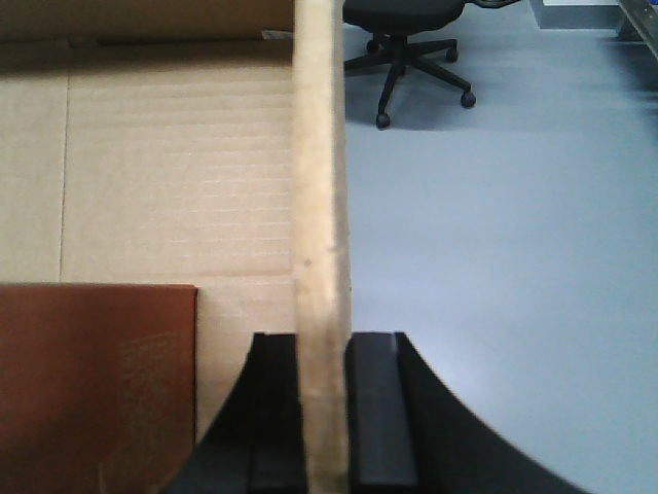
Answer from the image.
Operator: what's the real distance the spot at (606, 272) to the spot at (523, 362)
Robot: Approx. 29.9 centimetres.
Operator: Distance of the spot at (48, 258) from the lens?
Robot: Approx. 28.5 centimetres.
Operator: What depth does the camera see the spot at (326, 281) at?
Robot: Approx. 9.0 centimetres.
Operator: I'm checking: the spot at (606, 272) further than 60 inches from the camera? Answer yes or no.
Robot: No.
